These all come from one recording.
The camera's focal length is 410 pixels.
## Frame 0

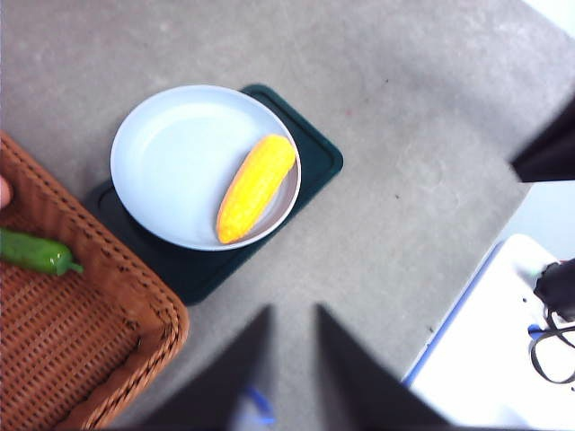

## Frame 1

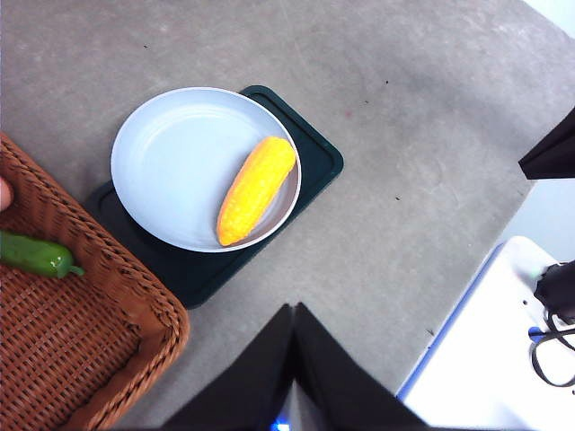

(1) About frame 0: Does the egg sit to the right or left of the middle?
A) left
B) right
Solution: A
